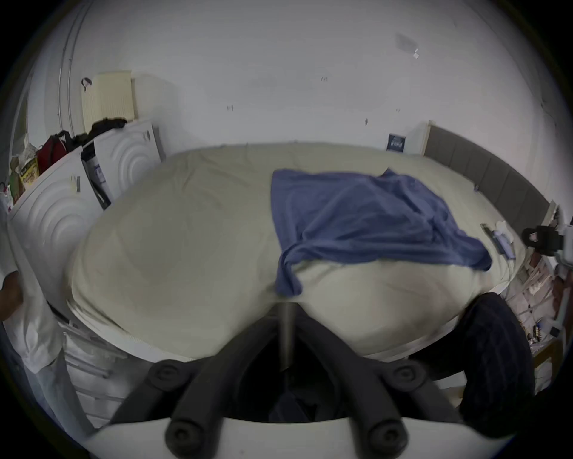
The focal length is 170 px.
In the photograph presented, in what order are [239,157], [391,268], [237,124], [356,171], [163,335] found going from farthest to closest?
1. [237,124]
2. [239,157]
3. [356,171]
4. [391,268]
5. [163,335]

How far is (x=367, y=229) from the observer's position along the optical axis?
36.4cm

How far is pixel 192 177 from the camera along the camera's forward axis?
693mm

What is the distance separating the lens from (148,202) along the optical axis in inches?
21.39

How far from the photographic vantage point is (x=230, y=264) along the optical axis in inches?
12.59

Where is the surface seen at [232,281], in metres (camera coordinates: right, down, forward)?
(-0.098, 0.094, 0.290)

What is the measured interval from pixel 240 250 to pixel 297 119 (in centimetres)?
106.9

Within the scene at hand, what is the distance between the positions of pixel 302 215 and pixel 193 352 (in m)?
0.367

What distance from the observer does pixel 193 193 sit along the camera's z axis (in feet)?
1.828

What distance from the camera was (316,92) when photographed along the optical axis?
2.938ft

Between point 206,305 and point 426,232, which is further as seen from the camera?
point 426,232

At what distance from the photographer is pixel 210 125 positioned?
100.4 centimetres

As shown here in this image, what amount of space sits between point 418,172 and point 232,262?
38.21 inches

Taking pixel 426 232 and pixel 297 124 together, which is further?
pixel 297 124

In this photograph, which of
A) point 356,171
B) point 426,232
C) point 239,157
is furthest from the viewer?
point 239,157

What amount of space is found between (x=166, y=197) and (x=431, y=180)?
1.220m

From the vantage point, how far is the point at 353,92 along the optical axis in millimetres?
880

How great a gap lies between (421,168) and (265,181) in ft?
3.005

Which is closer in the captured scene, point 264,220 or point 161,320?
point 161,320

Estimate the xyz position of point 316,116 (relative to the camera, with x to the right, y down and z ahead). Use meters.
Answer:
(0.208, -0.793, 1.006)

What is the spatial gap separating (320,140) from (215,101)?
808mm

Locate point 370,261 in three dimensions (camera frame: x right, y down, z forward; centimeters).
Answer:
(16.7, 6.2, 30.9)

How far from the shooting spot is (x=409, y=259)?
30.1cm
